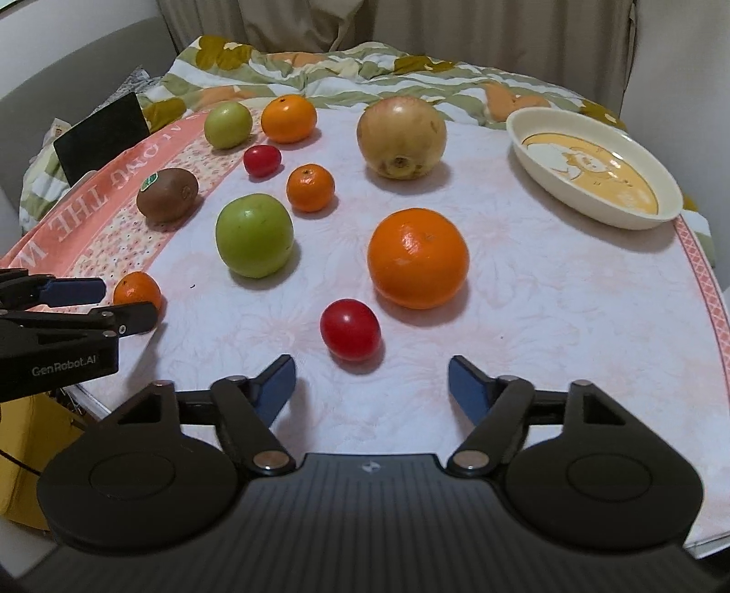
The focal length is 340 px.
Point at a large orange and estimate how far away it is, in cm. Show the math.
Pixel: (416, 250)
Edges: (369, 245), (467, 272)
Span in pixels = √((467 - 369)² + (272 - 245)²) = 102 px
True span ≈ 5.6 cm
Distance = focal length · true span / span in pixels = 340 · 5.6 / 102 = 18.7 cm
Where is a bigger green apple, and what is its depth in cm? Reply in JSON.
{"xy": [254, 231], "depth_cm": 19.3}
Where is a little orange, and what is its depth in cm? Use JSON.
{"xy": [290, 116], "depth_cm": 30.7}
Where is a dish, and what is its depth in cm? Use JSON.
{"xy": [599, 171], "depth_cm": 28.8}
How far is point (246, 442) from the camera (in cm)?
6.3
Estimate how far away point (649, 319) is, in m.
0.182
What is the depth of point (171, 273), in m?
0.224
